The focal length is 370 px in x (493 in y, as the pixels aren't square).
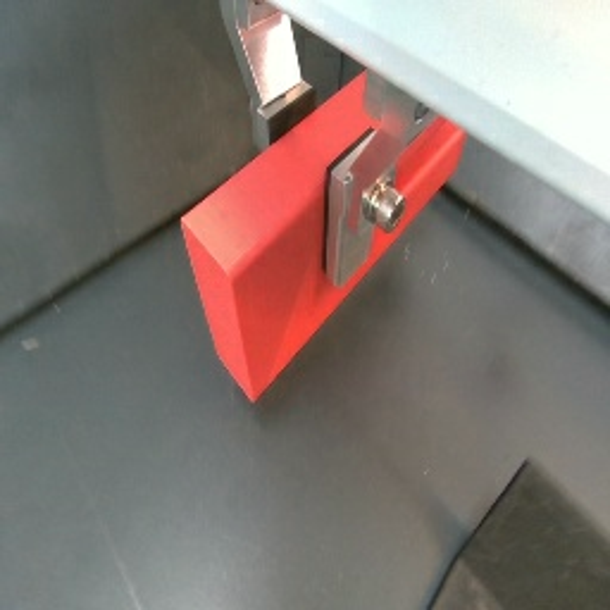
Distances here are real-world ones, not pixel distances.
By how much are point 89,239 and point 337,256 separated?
155 mm

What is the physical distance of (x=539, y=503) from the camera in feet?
0.438

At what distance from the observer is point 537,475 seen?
135 mm

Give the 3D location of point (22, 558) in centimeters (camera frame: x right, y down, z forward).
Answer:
(-11.1, 7.7, 14.9)

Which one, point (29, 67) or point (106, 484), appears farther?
point (29, 67)

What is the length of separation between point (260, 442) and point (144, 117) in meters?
0.159

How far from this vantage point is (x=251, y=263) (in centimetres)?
10.9

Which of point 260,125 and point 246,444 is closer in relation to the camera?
point 260,125

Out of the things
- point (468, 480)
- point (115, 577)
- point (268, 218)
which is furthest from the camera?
point (468, 480)

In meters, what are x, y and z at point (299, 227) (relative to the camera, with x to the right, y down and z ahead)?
(0.000, -0.018, 0.118)

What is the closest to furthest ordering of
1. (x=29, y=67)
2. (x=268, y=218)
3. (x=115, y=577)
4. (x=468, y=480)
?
(x=268, y=218)
(x=115, y=577)
(x=468, y=480)
(x=29, y=67)

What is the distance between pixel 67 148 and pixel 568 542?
0.264 meters

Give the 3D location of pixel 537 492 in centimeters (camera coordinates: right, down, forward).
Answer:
(8.7, 5.1, 13.4)

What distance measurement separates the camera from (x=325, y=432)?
0.179 m

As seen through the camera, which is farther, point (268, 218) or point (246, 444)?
point (246, 444)

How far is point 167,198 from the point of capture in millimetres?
230

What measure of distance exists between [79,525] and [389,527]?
0.132 m

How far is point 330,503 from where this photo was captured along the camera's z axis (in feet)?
0.536

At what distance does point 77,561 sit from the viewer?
0.149m

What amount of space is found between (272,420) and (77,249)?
0.131m

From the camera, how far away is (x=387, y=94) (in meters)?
0.102

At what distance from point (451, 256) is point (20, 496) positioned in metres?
0.247

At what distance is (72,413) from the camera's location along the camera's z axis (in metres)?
0.178
